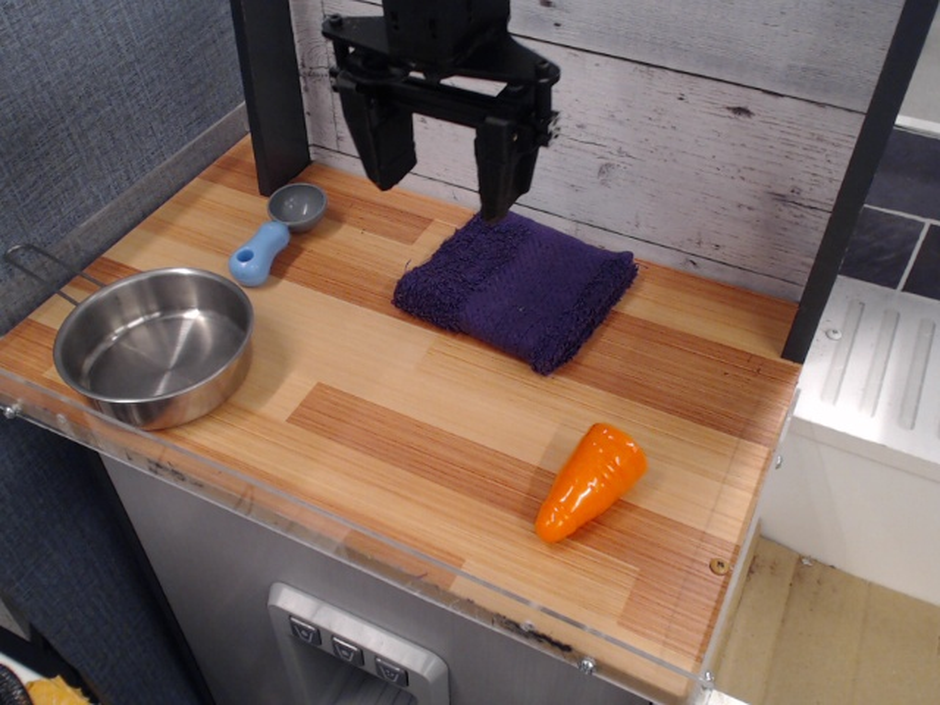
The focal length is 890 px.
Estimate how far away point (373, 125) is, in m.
0.365
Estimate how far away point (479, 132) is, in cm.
33.4
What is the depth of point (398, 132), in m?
0.382
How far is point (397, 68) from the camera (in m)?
0.366
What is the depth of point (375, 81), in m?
0.359
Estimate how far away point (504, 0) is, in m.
0.343
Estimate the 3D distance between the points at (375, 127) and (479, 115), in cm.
4.9
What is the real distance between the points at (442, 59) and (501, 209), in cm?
6.3
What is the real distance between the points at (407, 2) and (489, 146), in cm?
5.8
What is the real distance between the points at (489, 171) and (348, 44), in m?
0.074
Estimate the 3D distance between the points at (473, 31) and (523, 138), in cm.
4.3
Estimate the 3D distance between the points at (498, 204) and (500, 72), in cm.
5.5
